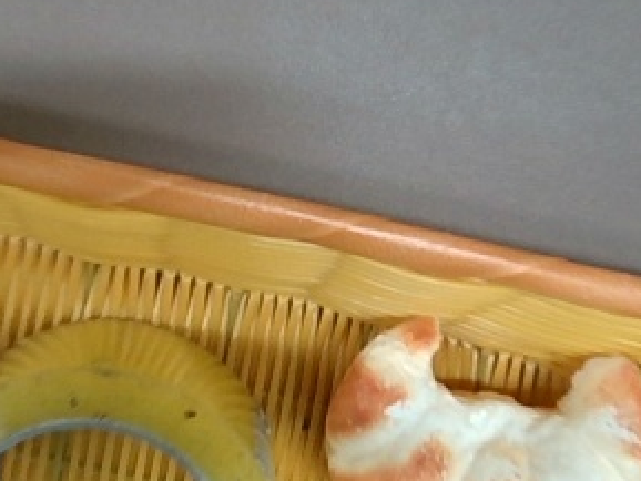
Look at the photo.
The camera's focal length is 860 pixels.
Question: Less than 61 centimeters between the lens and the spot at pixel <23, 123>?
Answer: Yep.

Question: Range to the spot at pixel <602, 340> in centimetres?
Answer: About 25.0 centimeters.

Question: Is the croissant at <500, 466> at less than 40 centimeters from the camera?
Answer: Yep.

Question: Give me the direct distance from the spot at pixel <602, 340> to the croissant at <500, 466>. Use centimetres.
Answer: About 4.7 centimeters.

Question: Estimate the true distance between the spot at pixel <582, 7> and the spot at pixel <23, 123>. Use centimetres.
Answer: About 18.4 centimeters.

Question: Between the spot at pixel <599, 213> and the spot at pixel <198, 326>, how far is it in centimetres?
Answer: About 14.0 centimeters.

